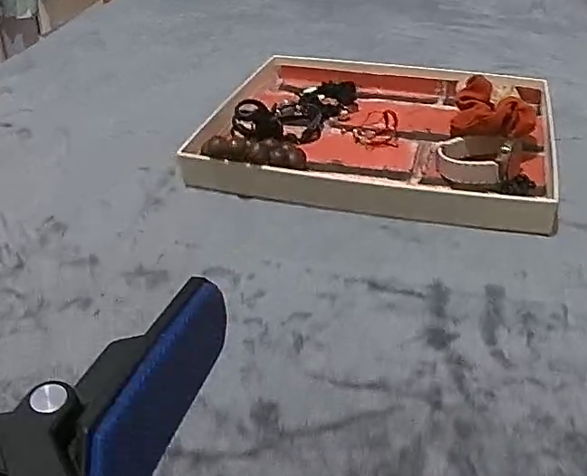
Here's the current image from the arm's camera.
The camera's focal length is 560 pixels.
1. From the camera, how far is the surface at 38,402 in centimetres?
about 8.3cm
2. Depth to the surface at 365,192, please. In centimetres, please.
about 45.0cm
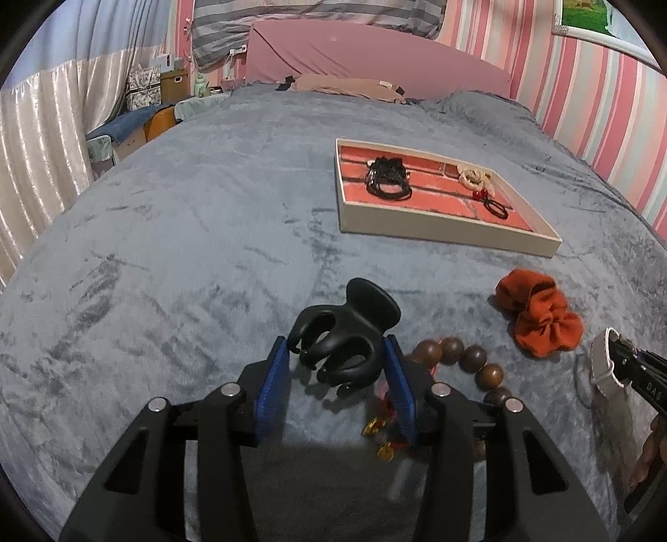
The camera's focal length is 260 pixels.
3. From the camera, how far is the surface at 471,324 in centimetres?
about 19.1cm
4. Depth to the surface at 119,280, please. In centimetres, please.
about 17.4cm
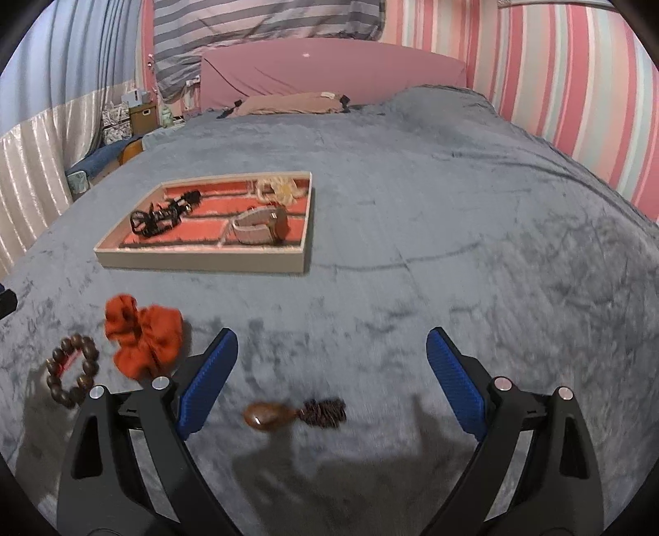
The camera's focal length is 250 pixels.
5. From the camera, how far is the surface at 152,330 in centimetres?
about 18.3cm
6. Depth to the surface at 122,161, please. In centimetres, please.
about 133.9cm
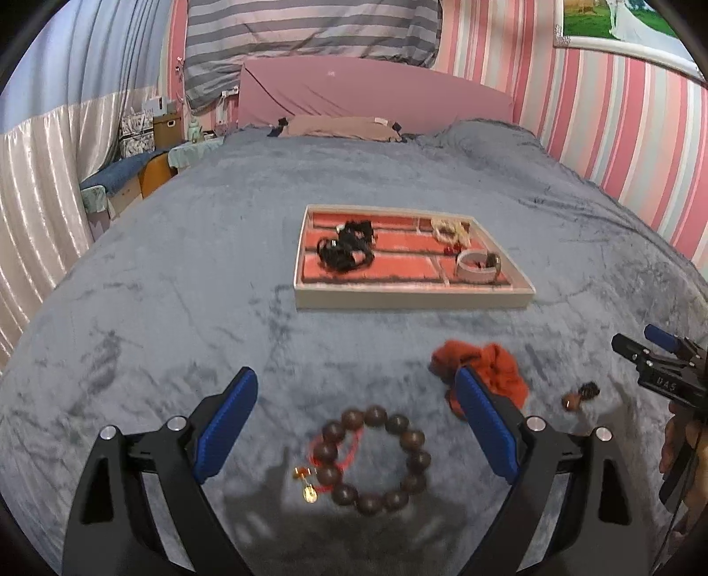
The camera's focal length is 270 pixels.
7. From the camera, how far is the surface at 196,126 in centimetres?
about 149.8cm
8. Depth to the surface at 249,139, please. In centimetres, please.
about 115.8cm
